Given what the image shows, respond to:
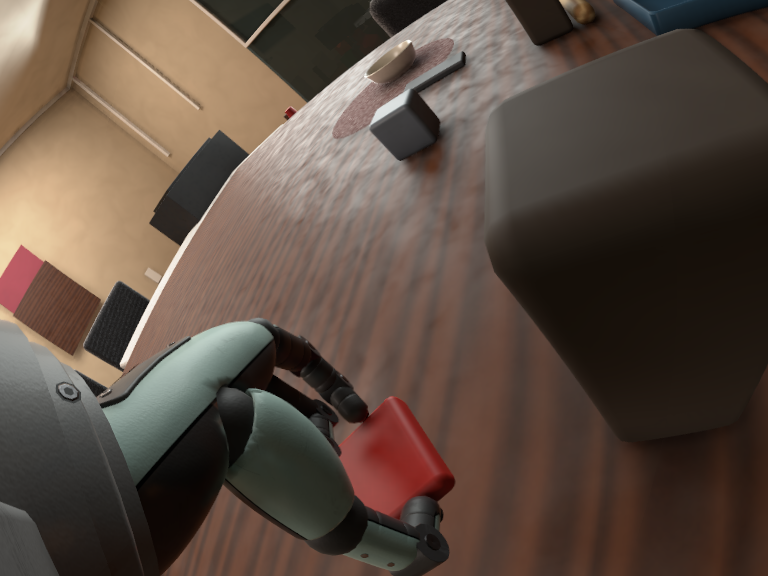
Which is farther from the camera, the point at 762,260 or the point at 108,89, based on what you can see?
the point at 108,89

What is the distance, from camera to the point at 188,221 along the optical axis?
187.6cm

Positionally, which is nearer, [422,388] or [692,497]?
[692,497]

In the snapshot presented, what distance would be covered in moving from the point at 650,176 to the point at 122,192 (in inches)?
195.41

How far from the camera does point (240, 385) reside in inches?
3.15

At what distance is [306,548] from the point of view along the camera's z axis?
0.682 ft

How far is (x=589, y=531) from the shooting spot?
11.7cm

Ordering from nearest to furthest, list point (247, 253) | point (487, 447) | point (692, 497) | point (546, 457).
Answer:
1. point (692, 497)
2. point (546, 457)
3. point (487, 447)
4. point (247, 253)

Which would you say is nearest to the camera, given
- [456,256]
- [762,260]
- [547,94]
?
[762,260]

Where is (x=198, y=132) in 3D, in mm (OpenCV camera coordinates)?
(-2140, -1794, 3683)

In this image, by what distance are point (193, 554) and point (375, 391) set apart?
28.2 cm

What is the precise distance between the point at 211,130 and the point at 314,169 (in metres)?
3.80

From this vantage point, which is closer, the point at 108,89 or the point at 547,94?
the point at 547,94

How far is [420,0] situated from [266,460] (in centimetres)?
239.8

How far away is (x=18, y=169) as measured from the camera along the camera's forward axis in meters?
2.60

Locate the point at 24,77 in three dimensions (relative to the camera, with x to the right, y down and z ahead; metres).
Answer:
(-3.623, -2.122, 2.050)

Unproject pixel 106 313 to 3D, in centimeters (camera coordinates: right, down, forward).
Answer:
(-160.9, 14.8, 174.5)

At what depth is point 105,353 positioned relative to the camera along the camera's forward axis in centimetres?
168.9

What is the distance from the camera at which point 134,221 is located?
3731mm

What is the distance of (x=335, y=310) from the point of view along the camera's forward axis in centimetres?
34.6

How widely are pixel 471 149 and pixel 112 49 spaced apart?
4.62 metres

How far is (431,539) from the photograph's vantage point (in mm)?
90

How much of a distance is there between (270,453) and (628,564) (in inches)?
5.76
